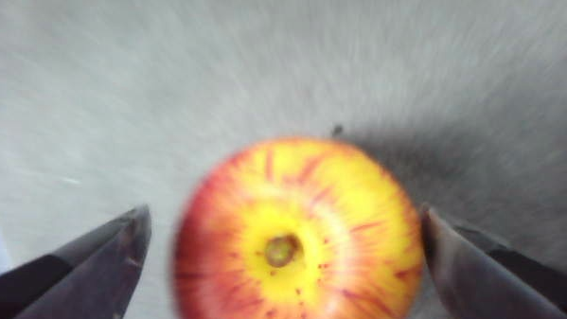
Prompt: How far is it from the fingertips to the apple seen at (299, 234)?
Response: Approximately 1.2 inches.

